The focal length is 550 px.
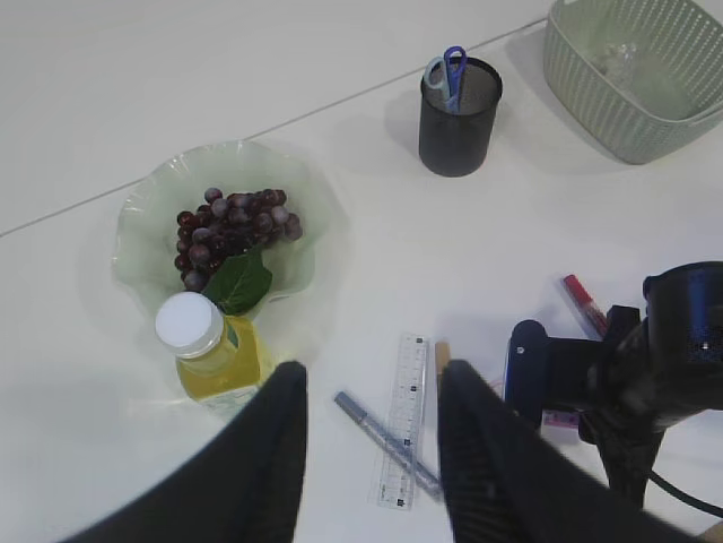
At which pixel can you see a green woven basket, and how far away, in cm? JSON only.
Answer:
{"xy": [633, 80], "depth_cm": 65.8}

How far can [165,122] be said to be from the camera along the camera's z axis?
0.703m

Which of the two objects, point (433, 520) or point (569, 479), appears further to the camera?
point (433, 520)

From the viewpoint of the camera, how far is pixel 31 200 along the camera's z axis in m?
0.660

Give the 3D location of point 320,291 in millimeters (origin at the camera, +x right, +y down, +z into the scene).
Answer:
(-45, 40, 582)

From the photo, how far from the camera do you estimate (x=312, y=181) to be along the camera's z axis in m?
0.600

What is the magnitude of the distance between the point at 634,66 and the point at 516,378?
0.436 m

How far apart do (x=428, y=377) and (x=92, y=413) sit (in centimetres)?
32.5

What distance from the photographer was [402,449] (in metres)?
0.499

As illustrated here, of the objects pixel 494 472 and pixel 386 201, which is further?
pixel 386 201

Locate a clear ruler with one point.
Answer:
(403, 436)

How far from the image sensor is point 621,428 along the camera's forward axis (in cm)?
36.2

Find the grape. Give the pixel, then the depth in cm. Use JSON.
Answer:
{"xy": [233, 217], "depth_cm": 53.9}

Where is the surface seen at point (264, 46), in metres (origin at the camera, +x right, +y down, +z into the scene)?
(-0.132, -0.277, 0.754)

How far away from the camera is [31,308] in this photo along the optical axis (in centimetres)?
59.5

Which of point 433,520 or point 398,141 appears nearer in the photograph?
point 433,520

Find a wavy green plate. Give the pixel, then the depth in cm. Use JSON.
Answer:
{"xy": [147, 226], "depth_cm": 59.0}

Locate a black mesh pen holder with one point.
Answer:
(456,112)

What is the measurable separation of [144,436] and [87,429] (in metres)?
0.057

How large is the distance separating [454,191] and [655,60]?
0.984 ft

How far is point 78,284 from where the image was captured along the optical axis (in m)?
0.605

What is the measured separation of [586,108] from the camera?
0.623m
